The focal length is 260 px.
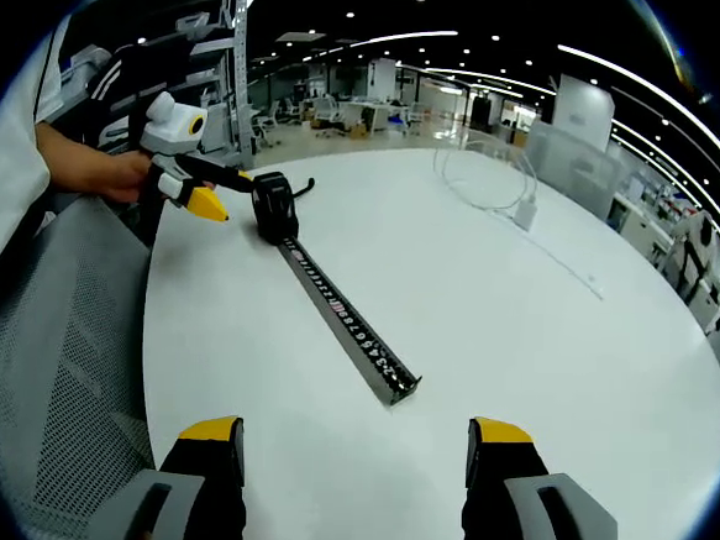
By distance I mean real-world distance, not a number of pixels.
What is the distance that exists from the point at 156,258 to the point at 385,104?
5.067 metres

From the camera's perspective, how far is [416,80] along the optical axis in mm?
4424

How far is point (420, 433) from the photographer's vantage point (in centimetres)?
15.7

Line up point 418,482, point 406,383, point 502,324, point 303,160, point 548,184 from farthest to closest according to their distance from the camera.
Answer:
1. point 548,184
2. point 303,160
3. point 502,324
4. point 406,383
5. point 418,482

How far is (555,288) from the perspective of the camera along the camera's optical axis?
0.292m

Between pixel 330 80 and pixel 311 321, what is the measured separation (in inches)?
234.53

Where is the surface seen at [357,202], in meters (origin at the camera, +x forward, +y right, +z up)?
(0.434, -0.004, 0.116)

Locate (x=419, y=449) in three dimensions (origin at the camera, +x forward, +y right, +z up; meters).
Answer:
(0.148, 0.042, -0.124)

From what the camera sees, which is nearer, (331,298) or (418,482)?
(418,482)

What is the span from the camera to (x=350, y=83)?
15.213ft

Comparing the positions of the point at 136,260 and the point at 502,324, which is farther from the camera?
the point at 136,260

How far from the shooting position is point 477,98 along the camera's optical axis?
444.9 centimetres

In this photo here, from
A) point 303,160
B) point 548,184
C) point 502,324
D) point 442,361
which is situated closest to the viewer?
point 442,361

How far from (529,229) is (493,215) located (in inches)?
2.94

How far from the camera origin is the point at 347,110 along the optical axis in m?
4.066

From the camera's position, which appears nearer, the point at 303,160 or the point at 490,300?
the point at 490,300

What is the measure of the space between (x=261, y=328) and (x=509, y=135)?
6.311 m

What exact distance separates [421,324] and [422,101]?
19.275ft

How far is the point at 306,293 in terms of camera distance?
26.2cm

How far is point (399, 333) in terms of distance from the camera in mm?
228

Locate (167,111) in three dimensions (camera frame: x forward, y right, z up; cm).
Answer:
(20.1, -22.2, 19.2)

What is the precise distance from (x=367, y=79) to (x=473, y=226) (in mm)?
5809

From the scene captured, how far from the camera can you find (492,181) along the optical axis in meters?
0.628
